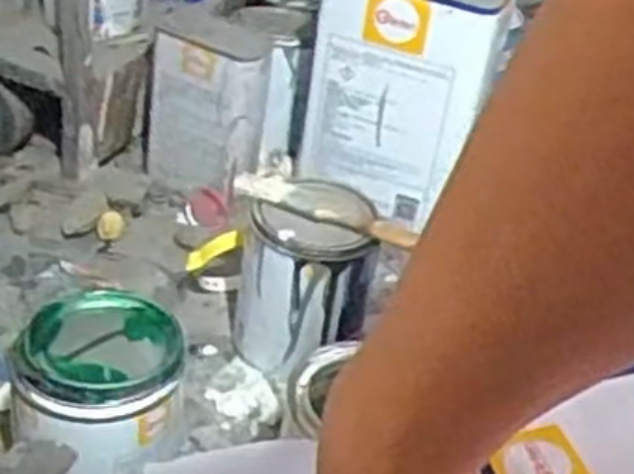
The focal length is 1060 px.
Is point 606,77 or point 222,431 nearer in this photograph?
point 606,77

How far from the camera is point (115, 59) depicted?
102.8 cm

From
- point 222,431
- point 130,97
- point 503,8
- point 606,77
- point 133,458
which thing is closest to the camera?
point 606,77

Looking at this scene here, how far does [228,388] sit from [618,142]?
2.059ft

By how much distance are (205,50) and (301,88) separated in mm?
155

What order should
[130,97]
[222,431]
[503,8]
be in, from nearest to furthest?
1. [222,431]
2. [503,8]
3. [130,97]

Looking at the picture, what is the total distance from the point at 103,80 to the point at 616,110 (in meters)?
0.792

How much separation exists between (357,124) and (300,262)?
24.7cm

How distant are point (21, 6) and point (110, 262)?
0.291 metres

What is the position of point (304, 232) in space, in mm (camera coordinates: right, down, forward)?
(-9, -4, 815)

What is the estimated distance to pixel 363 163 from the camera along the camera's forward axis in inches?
40.27

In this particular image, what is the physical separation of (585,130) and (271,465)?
39.2 cm

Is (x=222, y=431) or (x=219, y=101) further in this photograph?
(x=219, y=101)

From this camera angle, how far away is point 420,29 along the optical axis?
925mm

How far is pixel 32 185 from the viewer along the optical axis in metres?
1.020

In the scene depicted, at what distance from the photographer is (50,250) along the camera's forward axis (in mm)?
964

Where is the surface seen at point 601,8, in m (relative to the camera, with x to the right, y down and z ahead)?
(0.064, -0.052, 0.239)

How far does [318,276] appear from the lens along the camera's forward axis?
803 millimetres

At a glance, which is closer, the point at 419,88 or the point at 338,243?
the point at 338,243

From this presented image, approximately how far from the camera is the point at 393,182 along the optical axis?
1018mm

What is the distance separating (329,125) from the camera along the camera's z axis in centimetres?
101.8

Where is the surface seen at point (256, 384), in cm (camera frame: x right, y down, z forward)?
(-4.7, 11.5, 83.3)

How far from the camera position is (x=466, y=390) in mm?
285
